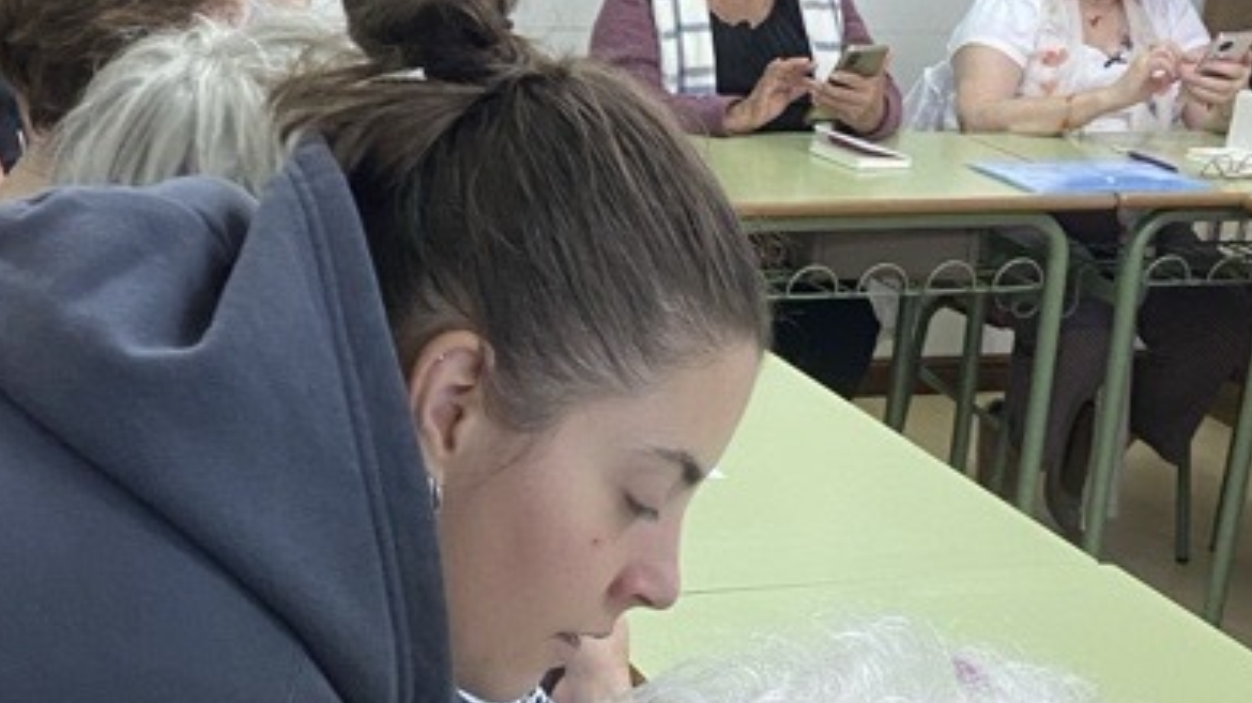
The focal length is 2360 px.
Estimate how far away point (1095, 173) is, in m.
3.90
